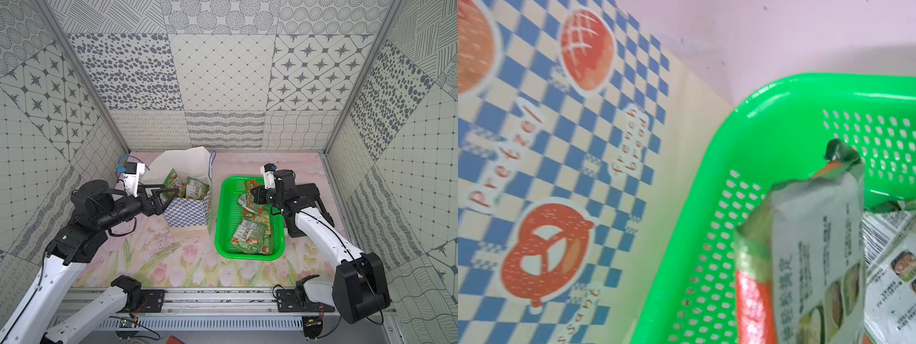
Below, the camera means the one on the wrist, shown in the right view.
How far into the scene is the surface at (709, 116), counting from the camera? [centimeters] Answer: 34.1
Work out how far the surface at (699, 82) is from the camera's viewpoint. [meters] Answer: 0.335
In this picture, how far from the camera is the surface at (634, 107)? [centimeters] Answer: 26.2
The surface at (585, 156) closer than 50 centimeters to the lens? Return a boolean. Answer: True
